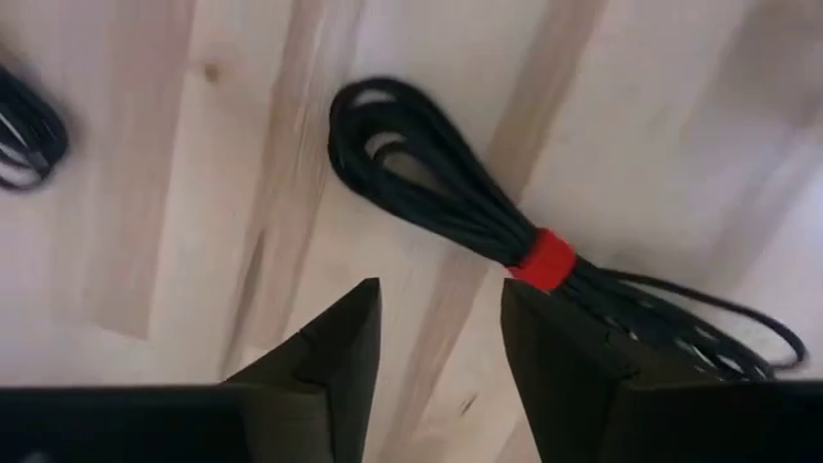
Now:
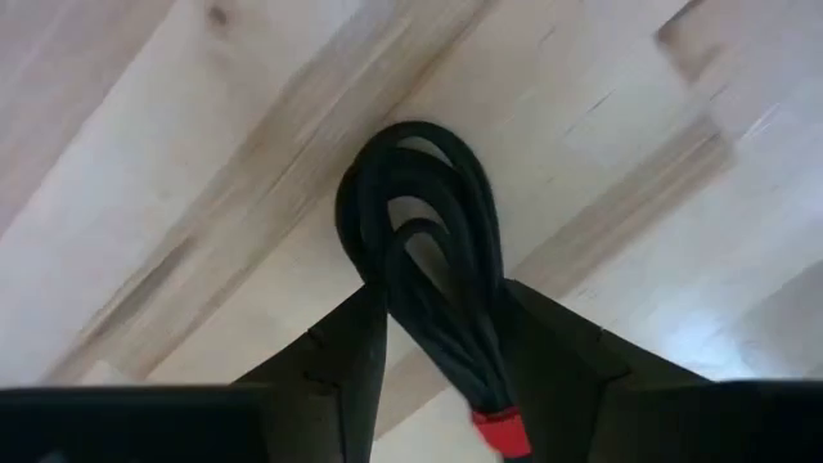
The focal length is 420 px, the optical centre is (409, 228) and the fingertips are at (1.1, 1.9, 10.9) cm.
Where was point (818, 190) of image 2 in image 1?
out of view
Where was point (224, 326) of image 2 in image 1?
[314, 284]
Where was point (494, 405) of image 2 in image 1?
[519, 256]
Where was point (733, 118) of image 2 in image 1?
out of view
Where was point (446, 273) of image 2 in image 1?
[433, 178]
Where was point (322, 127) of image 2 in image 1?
[307, 114]
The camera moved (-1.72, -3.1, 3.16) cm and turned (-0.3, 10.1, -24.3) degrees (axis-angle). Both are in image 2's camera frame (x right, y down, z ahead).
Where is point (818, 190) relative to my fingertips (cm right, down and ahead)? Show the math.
Match in image 1: out of view, so can't triangulate
Depth by eye ≈ 10.6 cm
Right of the camera ≈ 10.5 cm
Down from the camera ≈ -1.0 cm
Offset = (right, down, depth) − fingertips = (10.5, -1.0, 10.6) − (1.1, 1.9, 10.9) = (9.4, -2.9, -0.3) cm
Between the fingers? no
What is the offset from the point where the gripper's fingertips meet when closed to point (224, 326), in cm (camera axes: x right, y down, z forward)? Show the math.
Match in image 1: (314, 284)
Lens distortion: small
Corrected for the turn = (314, 284) rotated by (0.3, -10.1, 24.3) degrees = (219, 222)
Shift in y = 222 − 326 = -104 px
Pixels from centre = 222 − 228 = -6 px
Depth = (focal length × move down − pixels from centre × move ahead) / shift = (420 × (-3.1) − (-6) × 3.16) / (-104) = (-1302 − (-18.96)) / (-104) = -1283.04 / (-104) = 12.3 cm
Right of the camera = (x − centre x) × depth / focal length = (224 − 409) × 12.3 / 420 = -5.4 cm
Down from the camera = (y − centre y) × depth / focal length = (326 − 228) × 12.3 / 420 = 2.9 cm
Offset = (right, down, depth) − fingertips = (-5.4, 2.9, 12.3) − (1.1, 1.9, 10.9) = (-6.5, 1.0, 1.4) cm
Between the fingers? no
